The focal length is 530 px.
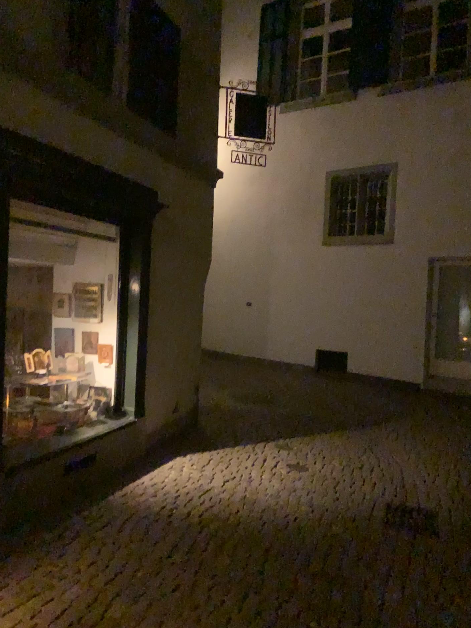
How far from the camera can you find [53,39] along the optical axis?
11.7 feet

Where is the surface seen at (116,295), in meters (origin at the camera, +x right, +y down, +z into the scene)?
(-1.07, -0.17, 4.76)

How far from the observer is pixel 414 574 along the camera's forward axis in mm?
3179

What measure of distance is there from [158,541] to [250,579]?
2.15 feet

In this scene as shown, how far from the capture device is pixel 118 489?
13.4 ft

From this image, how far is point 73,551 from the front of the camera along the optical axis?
3.12 m

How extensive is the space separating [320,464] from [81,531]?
235cm

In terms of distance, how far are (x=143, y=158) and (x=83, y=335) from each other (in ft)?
5.55

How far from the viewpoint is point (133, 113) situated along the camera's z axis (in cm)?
457

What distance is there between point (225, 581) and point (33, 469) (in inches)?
58.1

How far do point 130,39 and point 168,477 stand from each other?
3.73 m

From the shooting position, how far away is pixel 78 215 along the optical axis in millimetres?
4149

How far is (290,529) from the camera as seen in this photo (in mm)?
3628

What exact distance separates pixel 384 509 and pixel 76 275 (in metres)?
3.27

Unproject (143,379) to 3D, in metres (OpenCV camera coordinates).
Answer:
(-0.86, 0.61, 4.97)

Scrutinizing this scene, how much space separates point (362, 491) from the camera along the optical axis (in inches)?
174

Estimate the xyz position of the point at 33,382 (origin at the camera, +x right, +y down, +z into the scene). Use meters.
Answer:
(-1.61, 0.55, 4.24)

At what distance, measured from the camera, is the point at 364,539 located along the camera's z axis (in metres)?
3.58
